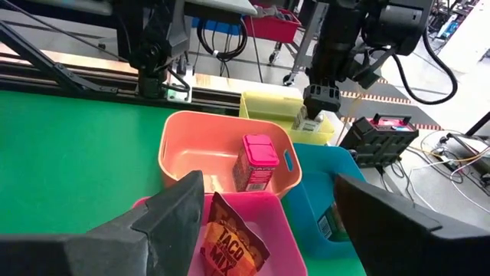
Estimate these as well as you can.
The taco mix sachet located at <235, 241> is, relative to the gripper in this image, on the left.
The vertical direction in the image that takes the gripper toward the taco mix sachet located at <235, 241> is down.
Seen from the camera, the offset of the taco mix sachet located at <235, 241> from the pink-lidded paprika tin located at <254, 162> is 23 mm to the left, 73 mm down and 104 mm back.
